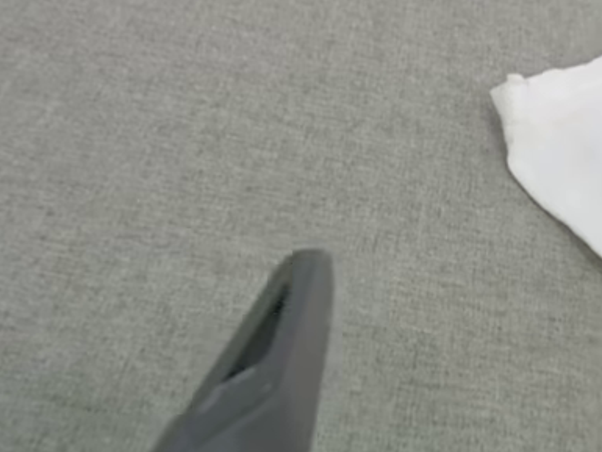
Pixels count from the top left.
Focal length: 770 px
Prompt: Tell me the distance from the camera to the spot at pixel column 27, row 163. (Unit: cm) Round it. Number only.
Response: 22

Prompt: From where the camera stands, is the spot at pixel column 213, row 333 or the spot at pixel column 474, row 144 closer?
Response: spot at pixel column 213, row 333

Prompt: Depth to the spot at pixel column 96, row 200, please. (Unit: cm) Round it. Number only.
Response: 21

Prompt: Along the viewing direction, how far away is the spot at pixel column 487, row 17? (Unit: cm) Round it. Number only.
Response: 27

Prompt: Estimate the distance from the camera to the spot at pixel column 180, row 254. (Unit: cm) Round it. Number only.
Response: 20

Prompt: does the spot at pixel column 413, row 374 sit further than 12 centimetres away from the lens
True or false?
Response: True.

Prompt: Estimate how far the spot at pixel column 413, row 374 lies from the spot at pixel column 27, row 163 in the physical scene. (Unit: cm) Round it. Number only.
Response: 11

